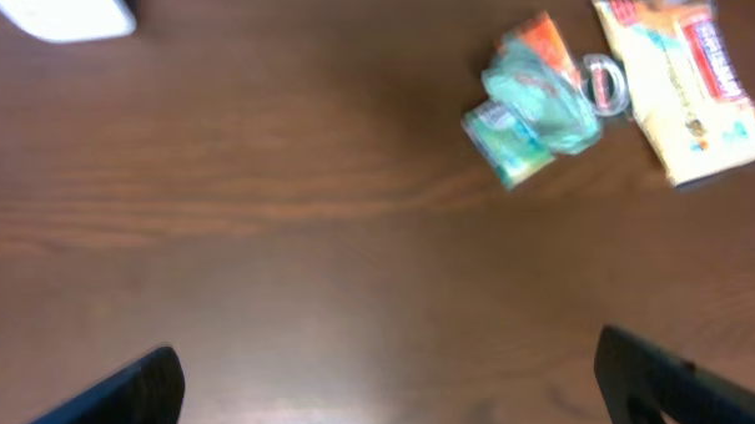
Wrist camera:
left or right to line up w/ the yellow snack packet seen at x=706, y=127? Right.
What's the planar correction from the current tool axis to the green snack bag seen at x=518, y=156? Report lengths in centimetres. Right: 13.3 cm; down: 3.2 cm.
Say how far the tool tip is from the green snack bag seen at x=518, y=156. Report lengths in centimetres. Roughly 33.5 cm.
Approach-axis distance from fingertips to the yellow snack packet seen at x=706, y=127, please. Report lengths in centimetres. Roughly 30.3 cm.
